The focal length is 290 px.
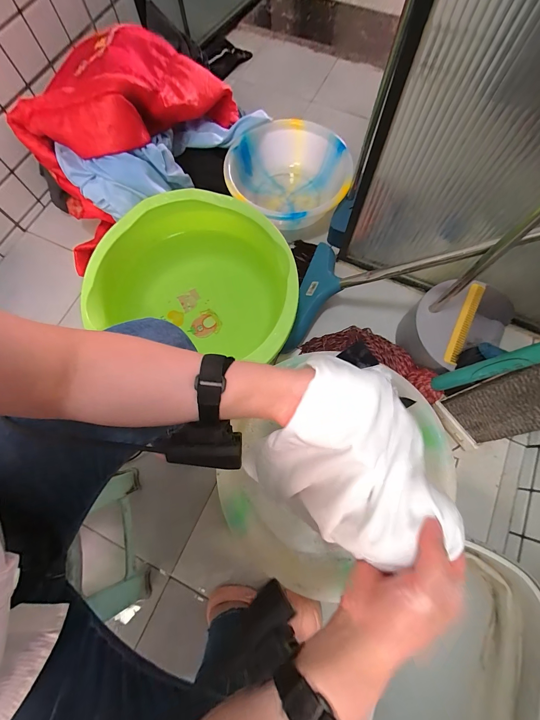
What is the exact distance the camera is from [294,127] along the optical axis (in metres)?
0.87

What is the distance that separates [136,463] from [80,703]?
0.45 meters

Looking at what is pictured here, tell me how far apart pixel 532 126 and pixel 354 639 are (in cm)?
68.4

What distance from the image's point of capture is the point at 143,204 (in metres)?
0.67

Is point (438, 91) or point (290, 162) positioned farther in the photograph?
point (290, 162)

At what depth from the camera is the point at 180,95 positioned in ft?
2.35

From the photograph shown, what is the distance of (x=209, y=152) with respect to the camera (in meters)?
0.82

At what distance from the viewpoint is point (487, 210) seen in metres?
0.57

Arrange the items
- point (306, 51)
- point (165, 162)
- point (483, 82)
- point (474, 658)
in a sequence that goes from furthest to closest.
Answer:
point (306, 51) → point (165, 162) → point (474, 658) → point (483, 82)

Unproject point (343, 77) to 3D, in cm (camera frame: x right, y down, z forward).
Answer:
(26.2, -100.6, 104.9)

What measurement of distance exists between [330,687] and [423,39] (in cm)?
72.9

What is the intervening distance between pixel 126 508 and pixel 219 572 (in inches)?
9.67

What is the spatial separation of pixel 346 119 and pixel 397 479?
124.6 centimetres

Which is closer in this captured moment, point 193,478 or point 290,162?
point 193,478

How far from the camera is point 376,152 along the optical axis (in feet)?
1.91

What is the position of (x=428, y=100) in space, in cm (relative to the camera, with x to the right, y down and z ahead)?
(25.4, -41.7, 47.3)

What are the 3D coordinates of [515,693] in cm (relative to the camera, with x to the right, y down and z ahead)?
(40.4, 55.0, 48.6)

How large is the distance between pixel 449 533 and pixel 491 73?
589 millimetres

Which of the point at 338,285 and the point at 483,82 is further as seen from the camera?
the point at 338,285

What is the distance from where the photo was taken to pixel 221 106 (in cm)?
83.4

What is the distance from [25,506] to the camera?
33.9cm

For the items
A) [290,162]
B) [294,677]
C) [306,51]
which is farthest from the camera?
[306,51]

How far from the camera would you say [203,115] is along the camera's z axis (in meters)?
0.79
